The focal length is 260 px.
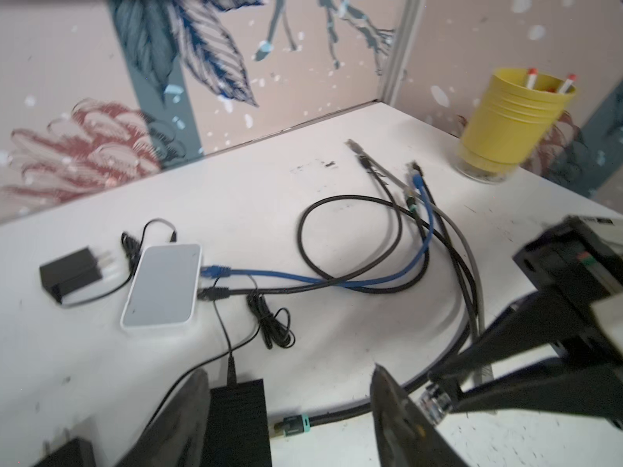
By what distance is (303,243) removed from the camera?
14.62 inches

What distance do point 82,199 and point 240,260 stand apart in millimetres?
313

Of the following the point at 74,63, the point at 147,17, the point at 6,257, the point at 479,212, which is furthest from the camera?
the point at 479,212

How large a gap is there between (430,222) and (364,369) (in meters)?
0.232

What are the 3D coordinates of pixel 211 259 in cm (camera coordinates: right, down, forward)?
(-13.1, 3.1, 33.1)

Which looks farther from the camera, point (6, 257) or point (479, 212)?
point (479, 212)

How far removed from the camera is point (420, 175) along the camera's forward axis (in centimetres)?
50.2

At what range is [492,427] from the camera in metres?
0.255

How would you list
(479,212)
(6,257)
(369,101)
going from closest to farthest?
(6,257), (479,212), (369,101)

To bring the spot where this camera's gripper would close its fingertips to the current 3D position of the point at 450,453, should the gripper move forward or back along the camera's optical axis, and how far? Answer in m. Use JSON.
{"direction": "back", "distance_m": 0.030}

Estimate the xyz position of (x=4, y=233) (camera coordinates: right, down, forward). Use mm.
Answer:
(-410, 0, 312)

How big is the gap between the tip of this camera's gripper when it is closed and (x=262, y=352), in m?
0.188

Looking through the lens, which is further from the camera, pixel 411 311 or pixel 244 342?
pixel 411 311

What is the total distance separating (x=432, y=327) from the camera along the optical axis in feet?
1.023

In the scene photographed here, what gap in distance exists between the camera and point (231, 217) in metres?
0.386

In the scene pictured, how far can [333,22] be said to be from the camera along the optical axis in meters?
0.565

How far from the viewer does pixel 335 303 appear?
0.315m

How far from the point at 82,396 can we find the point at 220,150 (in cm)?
44.0

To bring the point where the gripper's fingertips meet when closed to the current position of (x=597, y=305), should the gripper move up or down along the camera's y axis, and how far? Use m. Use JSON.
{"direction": "up", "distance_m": 0.019}

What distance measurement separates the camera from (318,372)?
0.858 feet

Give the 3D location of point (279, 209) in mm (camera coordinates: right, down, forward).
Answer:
(-53, -36, 411)

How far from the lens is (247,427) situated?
20.3cm

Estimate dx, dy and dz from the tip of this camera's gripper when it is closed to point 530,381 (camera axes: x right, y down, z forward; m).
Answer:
(0.117, 0.020, 0.048)

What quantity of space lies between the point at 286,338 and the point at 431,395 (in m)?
0.150

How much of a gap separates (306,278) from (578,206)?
0.515m

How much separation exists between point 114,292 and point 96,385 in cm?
9.4

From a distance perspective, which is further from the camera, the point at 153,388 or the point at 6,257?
the point at 6,257
